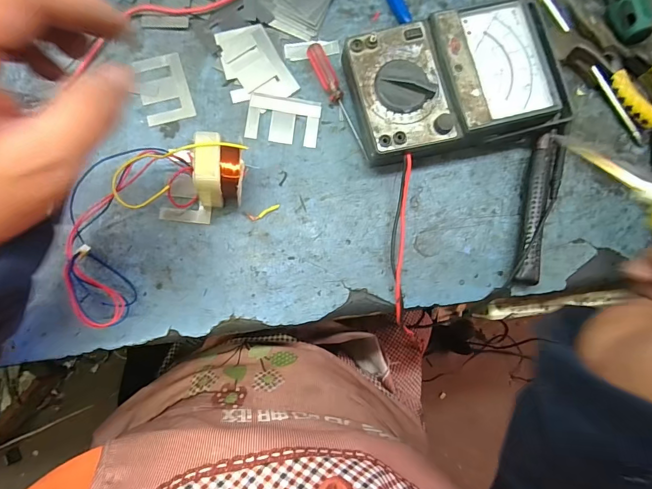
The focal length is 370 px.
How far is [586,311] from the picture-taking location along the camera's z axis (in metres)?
0.271

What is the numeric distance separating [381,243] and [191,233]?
17.0 cm

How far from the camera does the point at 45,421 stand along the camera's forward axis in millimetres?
965

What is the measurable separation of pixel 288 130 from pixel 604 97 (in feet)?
1.056

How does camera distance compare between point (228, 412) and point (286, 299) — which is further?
point (286, 299)

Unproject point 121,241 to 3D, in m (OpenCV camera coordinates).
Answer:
(-0.177, -0.002, 0.312)

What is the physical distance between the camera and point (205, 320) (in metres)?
0.308

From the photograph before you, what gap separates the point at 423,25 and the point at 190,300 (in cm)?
31.2

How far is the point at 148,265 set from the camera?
312 mm

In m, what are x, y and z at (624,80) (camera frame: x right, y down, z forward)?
(0.289, -0.158, 0.387)

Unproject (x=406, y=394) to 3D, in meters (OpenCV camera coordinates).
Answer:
(0.127, 0.238, 0.575)

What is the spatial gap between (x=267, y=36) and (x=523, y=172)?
0.904 ft

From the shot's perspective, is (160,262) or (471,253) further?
(471,253)

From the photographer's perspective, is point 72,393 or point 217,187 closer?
point 217,187

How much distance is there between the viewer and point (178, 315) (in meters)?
0.306

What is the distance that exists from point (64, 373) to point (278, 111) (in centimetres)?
106.8

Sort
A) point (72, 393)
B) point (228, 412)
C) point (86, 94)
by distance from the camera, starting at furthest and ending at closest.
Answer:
point (72, 393)
point (228, 412)
point (86, 94)

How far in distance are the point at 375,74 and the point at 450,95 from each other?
0.218 feet

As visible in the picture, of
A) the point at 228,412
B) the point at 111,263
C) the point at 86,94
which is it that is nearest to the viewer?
the point at 86,94

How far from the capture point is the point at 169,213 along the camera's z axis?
1.066 ft

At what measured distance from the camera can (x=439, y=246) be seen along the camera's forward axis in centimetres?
34.8

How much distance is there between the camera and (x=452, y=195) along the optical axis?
36.1cm

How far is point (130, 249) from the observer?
12.30 inches
